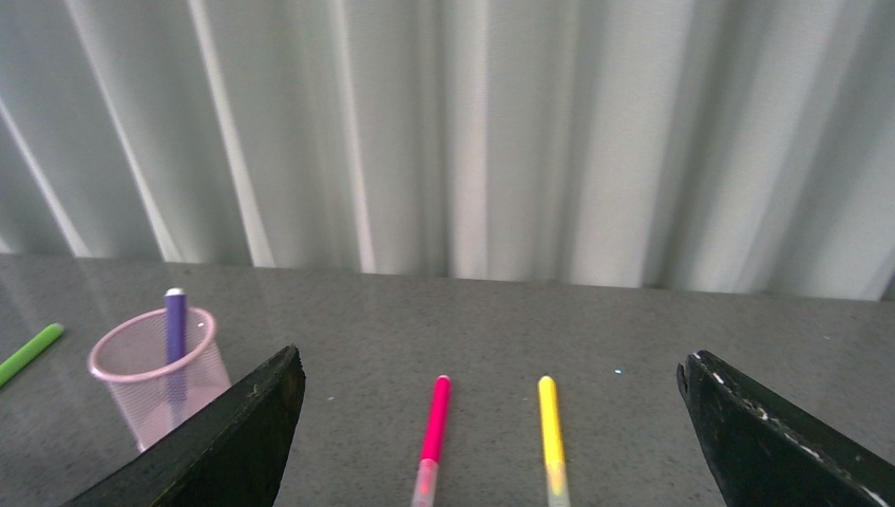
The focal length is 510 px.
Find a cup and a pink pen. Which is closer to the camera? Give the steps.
Cup: pixel (159, 386), depth ≈ 35.1 cm
Pink pen: pixel (433, 427), depth ≈ 41.7 cm
Compare the depths: 35.1 < 41.7
Closer to the camera: cup
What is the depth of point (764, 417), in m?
0.076
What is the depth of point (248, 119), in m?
0.571
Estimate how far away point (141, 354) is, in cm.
39.3
